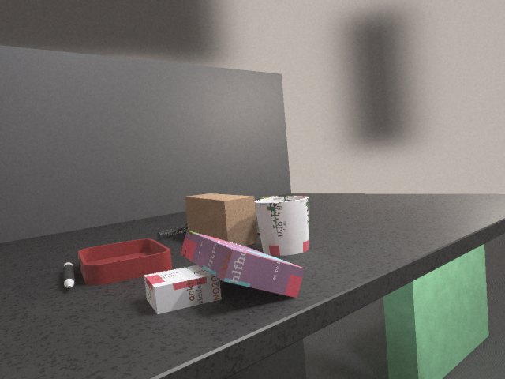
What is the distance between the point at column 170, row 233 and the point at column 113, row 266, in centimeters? Approximately 32.2 cm
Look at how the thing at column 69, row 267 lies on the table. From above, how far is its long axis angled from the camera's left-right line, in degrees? Approximately 65°
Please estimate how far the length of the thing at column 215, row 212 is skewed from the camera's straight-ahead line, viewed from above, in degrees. Approximately 29°
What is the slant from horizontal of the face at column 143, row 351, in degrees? Approximately 0°
